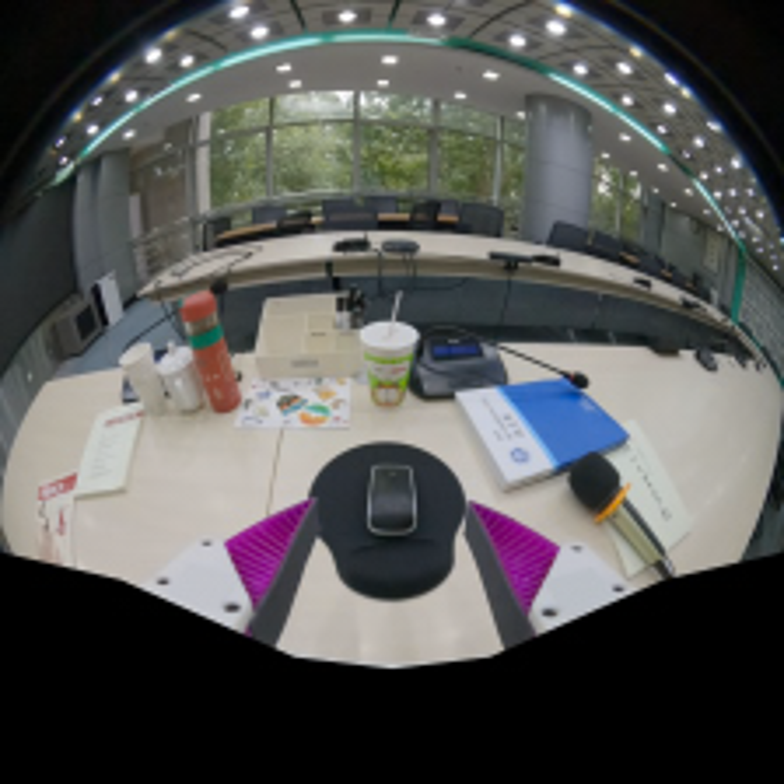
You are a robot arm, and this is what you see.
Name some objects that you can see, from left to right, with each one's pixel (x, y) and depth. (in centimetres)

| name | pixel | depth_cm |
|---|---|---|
| white paper cup | [138, 362] | 42.2 |
| red thermos bottle | [211, 355] | 44.9 |
| beige desk organizer | [299, 337] | 61.0 |
| colorful sticker sheet | [313, 404] | 54.6 |
| black mouse pad | [376, 568] | 30.4 |
| white paper cup | [390, 348] | 44.9 |
| blue and white book | [530, 432] | 46.0 |
| black conference microphone | [596, 484] | 33.2 |

